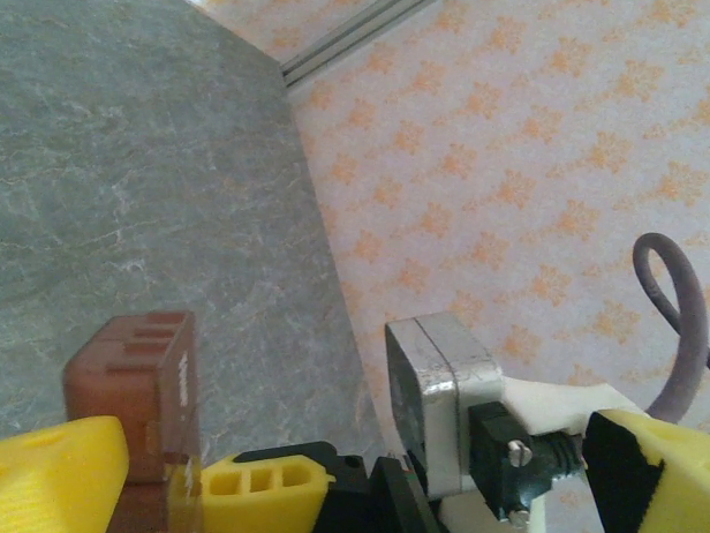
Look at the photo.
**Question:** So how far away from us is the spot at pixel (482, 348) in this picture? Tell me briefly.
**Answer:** The depth is 124 mm.

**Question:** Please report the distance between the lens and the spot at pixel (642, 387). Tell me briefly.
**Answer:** 572 mm.

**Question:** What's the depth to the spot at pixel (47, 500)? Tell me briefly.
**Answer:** 68 mm.

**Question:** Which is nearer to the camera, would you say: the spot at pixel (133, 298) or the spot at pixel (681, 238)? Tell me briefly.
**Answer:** Should be the spot at pixel (133, 298).

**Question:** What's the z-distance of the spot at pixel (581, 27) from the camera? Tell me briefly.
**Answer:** About 601 mm.

